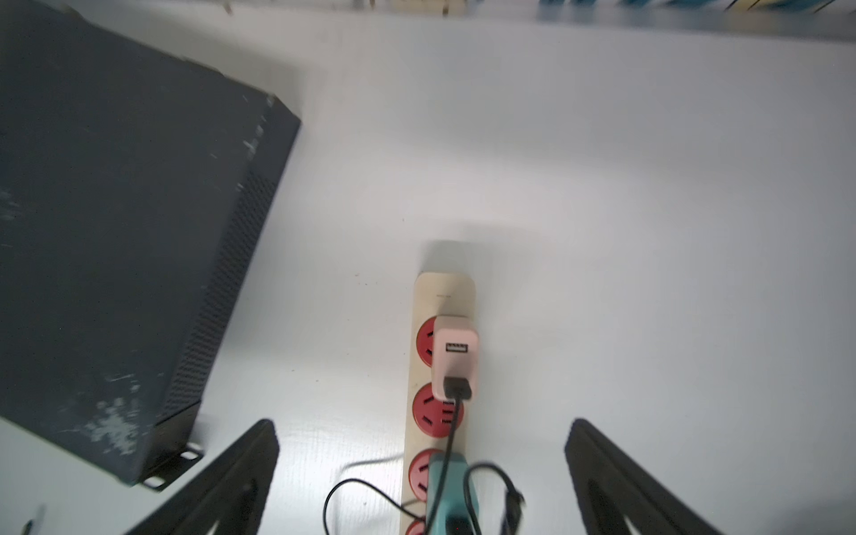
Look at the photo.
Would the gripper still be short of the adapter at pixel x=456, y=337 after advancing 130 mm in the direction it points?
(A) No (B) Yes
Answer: (A)
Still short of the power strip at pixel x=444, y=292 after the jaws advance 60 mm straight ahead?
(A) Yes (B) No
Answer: (A)
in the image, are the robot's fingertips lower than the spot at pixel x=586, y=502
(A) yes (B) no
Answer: (B)
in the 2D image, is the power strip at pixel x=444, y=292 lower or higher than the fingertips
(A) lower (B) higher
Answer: (B)
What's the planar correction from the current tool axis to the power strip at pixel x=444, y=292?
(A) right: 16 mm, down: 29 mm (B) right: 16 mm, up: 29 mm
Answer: (A)
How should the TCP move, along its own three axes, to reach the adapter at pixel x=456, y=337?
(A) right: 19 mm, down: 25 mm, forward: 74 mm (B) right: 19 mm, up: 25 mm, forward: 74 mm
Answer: (A)
